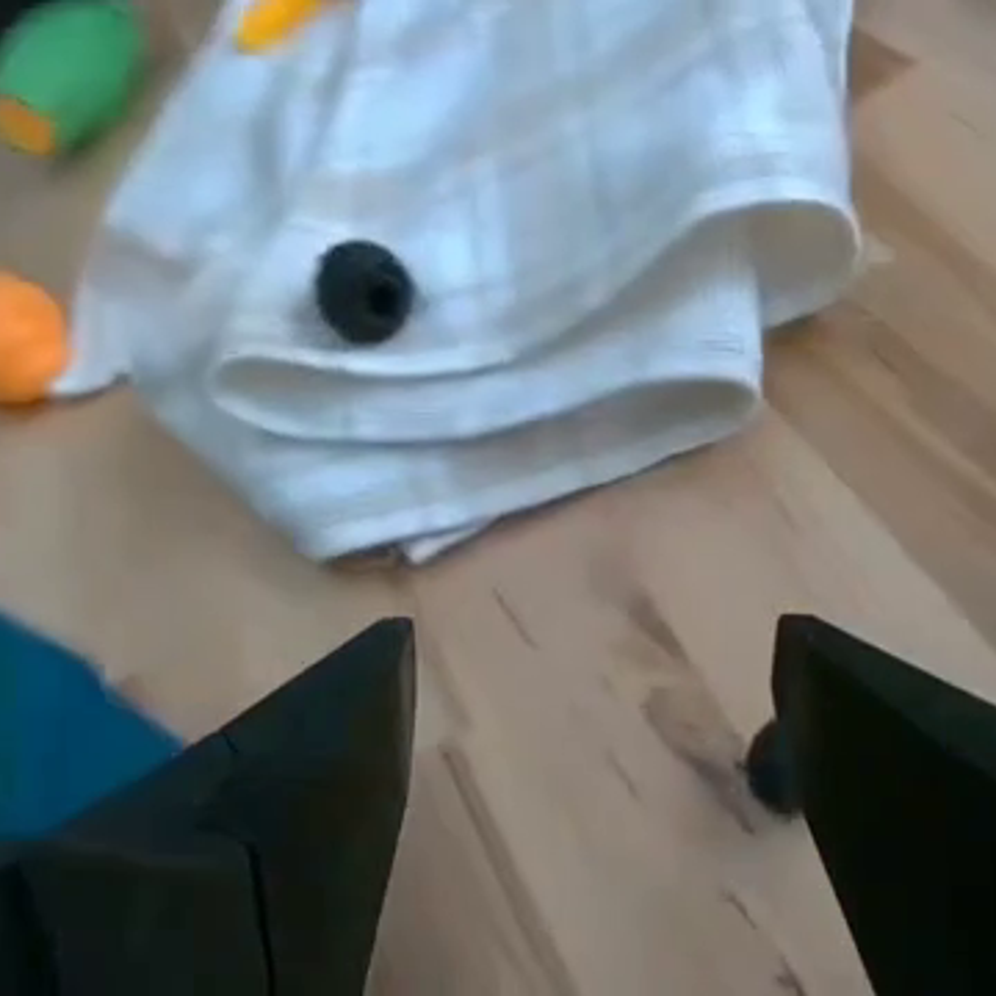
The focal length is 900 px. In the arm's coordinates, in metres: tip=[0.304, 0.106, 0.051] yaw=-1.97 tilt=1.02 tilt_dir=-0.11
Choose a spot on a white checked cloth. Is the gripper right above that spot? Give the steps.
White checked cloth: pixel (579, 150)
Where the gripper would land: (732, 791)
Offset right in the picture ~ -0.012 m
Offset up in the picture ~ 0.151 m
Picture right, in the arm's axes = (cos(yaw), sin(yaw)) = (cos(-1.97), sin(-1.97)) = (-0.389, -0.921)
Picture up, in the arm's axes = (-sin(yaw), cos(yaw)) = (0.921, -0.389)
Move = offset right * picture right + offset up * picture up = -0.012 * (-0.389, -0.921) + 0.151 * (0.921, -0.389) = (0.144, -0.048) m
Target = tip + move = (0.304, 0.106) + (0.144, -0.048) = (0.448, 0.058) m
Length of the move = sqrt(0.144**2 + (-0.048)**2) = 0.152 m
Lined up (within 0.02 m)? 0.152 >= 0.02, so no
